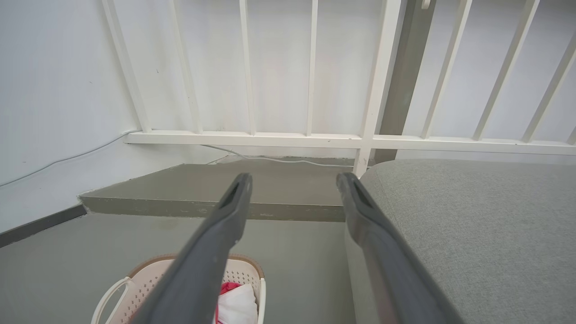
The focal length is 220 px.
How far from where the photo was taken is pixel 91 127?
70.3 centimetres

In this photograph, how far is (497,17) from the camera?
0.659 m

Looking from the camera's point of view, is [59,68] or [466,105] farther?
[466,105]

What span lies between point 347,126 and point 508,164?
630mm

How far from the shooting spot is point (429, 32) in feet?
2.473

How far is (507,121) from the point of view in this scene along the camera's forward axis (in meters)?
0.770

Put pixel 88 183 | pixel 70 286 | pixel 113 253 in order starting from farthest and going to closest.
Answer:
pixel 88 183, pixel 113 253, pixel 70 286

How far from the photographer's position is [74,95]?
2.114ft

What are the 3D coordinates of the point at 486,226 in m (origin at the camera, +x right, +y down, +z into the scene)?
(0.265, 0.090, 0.285)

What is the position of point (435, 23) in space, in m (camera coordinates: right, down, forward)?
(0.502, -0.466, 0.733)

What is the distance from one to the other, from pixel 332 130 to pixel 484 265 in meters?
0.815

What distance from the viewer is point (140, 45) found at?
70.9 cm

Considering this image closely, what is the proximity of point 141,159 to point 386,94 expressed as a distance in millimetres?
1040

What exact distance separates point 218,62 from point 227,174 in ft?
1.480

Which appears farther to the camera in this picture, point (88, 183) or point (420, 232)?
point (88, 183)

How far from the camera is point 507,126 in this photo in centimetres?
77.7

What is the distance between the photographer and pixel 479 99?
79.2 centimetres

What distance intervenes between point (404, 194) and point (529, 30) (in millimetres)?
801

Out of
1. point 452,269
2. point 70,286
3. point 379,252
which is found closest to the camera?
point 379,252

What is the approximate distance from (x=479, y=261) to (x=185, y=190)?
80.9cm

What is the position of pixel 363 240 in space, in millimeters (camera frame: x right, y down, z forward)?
(27, 29, 80)

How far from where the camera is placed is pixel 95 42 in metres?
0.628

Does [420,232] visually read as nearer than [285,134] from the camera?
Yes
